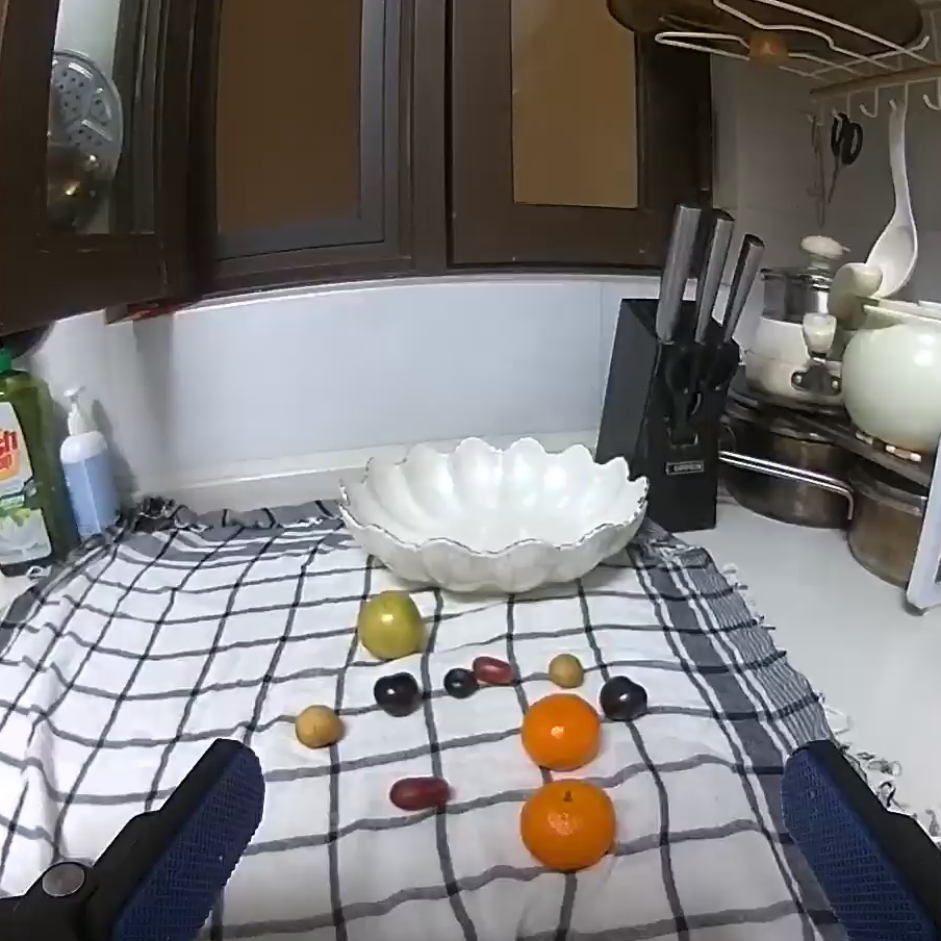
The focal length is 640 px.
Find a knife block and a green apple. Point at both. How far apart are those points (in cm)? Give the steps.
Knife block: pixel (670, 421), depth ≈ 61.4 cm
Green apple: pixel (391, 626), depth ≈ 43.5 cm
Difference in the image plane ≈ 29.7 cm
Depth difference = 61.4 − 43.5 = 17.9 cm
Straight-line distance = √(difference in the image plane² + depth difference²) = √(29.7² + 17.9²) = 34.7 cm
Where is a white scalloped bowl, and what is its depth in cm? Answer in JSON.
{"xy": [504, 504], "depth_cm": 68.7}
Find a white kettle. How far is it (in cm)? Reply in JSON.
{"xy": [920, 384], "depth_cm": 45.2}
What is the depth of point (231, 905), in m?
0.26
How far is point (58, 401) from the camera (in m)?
0.60
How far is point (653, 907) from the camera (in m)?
0.26
